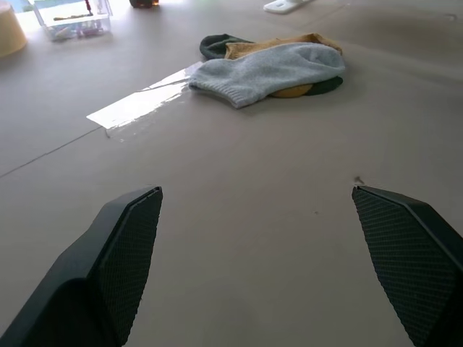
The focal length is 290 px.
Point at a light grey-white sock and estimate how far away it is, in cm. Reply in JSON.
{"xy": [244, 79], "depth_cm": 30.5}
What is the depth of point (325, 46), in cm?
33.2
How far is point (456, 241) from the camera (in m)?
0.06
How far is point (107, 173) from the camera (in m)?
0.21
